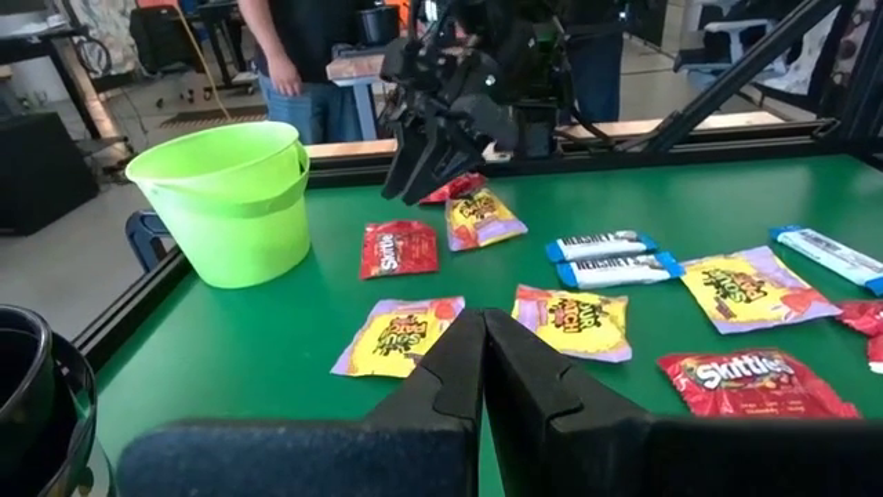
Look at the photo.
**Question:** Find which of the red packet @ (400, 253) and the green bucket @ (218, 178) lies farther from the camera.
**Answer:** I think the red packet.

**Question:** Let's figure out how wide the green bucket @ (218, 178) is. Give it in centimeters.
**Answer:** Somewhere near 12.3 cm.

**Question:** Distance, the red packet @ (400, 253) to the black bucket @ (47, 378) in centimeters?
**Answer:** Looks like 27.2 cm.

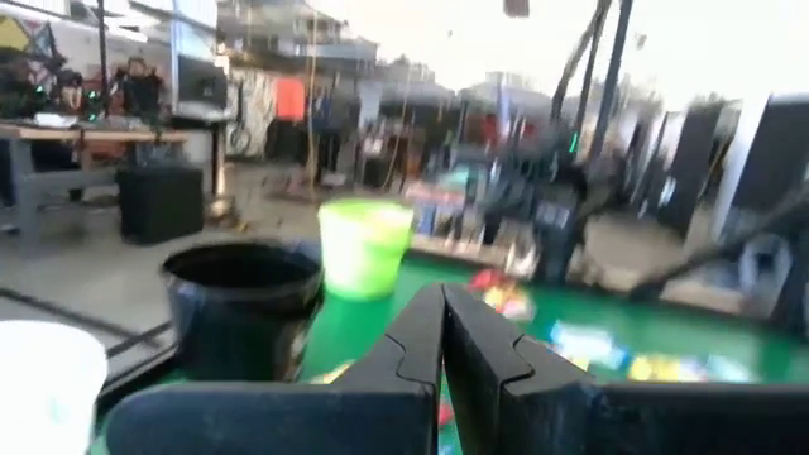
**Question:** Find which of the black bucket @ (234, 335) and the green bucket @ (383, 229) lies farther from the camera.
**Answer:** I think the green bucket.

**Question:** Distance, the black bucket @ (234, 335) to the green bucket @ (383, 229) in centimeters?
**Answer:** Looks like 28.2 cm.

